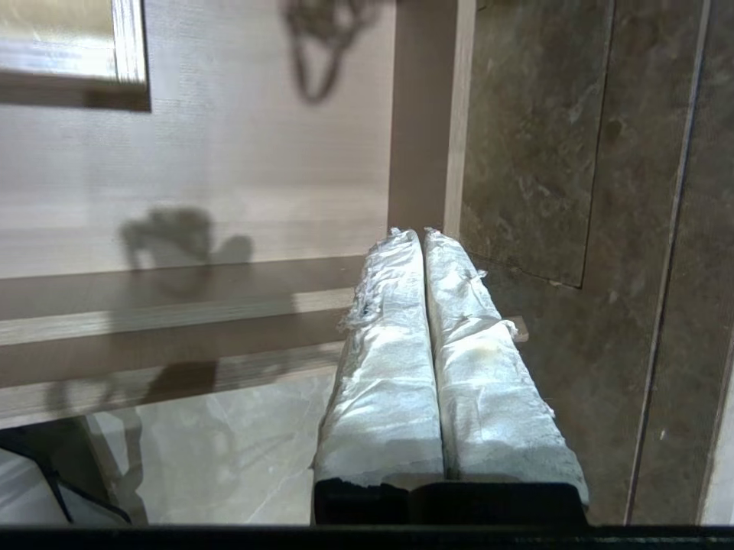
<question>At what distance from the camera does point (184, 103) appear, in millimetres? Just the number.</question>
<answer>449</answer>
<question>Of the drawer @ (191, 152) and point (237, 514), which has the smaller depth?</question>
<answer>drawer @ (191, 152)</answer>
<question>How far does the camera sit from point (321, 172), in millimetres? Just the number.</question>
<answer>513</answer>
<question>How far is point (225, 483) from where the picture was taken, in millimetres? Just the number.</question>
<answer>822</answer>
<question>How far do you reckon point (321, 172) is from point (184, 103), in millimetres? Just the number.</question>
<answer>143</answer>
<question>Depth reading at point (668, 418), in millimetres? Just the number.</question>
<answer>395</answer>
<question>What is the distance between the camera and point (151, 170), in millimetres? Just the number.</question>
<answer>451</answer>
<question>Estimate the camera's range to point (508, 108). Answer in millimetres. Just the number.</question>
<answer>535</answer>
